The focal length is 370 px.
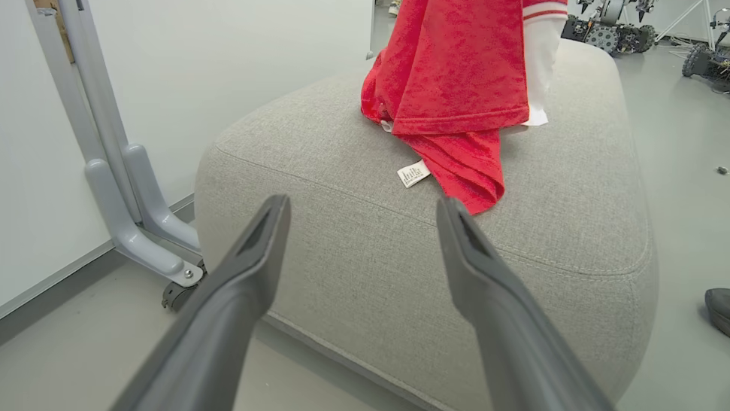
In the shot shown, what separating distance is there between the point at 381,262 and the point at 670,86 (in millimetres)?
2481

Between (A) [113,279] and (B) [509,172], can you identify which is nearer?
(B) [509,172]

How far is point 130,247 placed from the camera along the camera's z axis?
25.99 inches

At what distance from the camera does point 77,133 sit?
0.564 m

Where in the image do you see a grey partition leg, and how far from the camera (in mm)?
[119,215], 656 mm

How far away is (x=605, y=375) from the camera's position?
340 mm

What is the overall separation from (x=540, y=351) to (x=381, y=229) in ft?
1.011

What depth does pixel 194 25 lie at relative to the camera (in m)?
0.686

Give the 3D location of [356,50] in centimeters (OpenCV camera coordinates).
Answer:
(-2.9, -55.0, 129.0)

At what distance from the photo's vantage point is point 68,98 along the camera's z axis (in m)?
0.535

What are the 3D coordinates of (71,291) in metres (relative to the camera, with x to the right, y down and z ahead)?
(-0.544, 0.161, 0.662)

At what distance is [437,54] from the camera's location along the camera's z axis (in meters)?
0.364

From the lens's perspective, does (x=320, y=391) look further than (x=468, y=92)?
Yes

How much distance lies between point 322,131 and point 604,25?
10.313ft

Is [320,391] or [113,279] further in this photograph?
[113,279]

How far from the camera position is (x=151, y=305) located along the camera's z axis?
0.653 metres

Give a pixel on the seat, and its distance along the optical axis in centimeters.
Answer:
(398, 245), 36.9 centimeters

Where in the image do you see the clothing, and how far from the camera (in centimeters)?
[464, 42], 35.0 centimeters

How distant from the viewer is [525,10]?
1.105 ft

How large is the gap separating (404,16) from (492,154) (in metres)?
0.168
